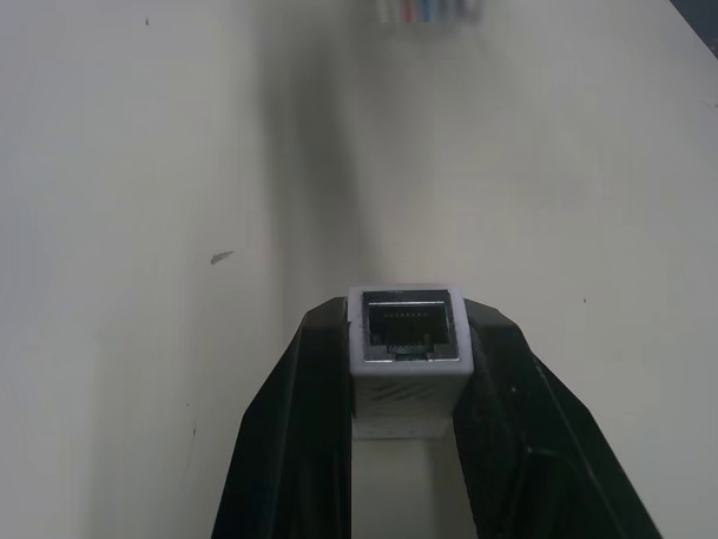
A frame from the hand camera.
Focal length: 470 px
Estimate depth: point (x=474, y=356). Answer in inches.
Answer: 2.9
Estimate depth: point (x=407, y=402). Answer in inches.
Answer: 3.2
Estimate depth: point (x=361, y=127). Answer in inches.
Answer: 5.7
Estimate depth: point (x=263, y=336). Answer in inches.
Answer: 4.3
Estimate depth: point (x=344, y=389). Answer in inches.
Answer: 2.6
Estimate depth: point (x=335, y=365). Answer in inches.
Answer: 2.7
